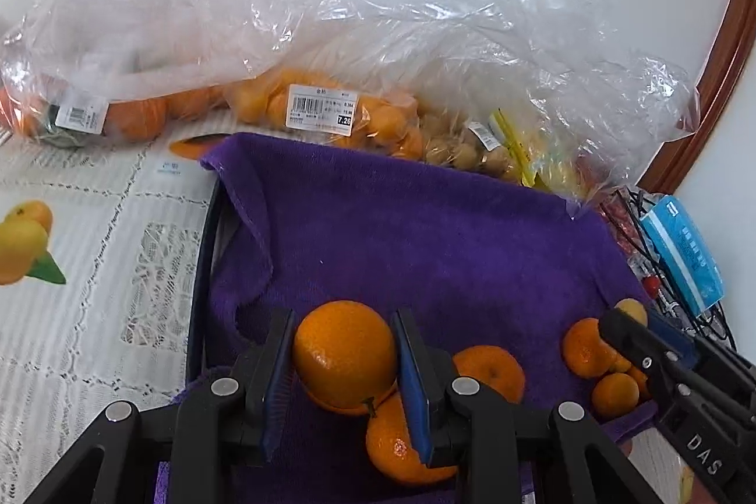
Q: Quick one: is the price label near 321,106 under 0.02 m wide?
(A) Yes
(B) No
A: B
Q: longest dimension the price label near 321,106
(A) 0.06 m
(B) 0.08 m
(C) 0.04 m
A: A
